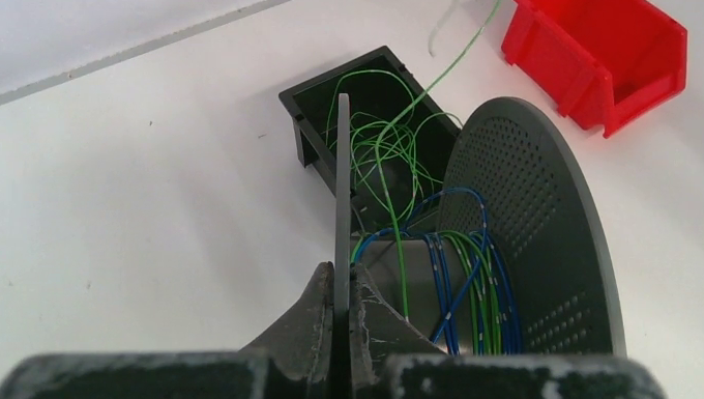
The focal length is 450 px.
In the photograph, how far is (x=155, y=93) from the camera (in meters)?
0.511

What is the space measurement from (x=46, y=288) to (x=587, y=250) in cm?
45.4

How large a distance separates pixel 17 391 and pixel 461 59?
0.567 meters

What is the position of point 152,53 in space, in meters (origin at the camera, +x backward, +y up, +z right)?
(-0.538, 0.175, -0.240)

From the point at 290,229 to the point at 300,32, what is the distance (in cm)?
26.7

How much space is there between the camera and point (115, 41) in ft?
1.773

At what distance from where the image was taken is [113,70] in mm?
523

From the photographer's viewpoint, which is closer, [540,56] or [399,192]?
[399,192]

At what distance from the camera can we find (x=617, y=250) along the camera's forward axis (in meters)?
0.435

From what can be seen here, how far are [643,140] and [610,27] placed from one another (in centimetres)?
13.9

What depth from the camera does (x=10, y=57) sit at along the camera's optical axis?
495mm

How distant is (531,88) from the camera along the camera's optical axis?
526 millimetres

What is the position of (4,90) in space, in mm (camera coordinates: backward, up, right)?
(-518, 127, -407)

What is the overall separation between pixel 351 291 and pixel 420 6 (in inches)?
21.82

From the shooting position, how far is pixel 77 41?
1.700ft

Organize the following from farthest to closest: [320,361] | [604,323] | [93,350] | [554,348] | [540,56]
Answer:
[540,56], [93,350], [554,348], [604,323], [320,361]

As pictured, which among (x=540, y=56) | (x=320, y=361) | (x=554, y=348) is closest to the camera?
(x=320, y=361)

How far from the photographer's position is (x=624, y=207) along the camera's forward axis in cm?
45.6

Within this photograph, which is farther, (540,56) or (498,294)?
(540,56)

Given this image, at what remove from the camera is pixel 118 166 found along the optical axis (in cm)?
46.5

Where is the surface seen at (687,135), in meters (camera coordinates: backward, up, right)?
(-0.501, 0.072, 0.377)

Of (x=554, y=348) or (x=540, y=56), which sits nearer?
(x=554, y=348)

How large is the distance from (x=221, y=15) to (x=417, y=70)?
263 millimetres
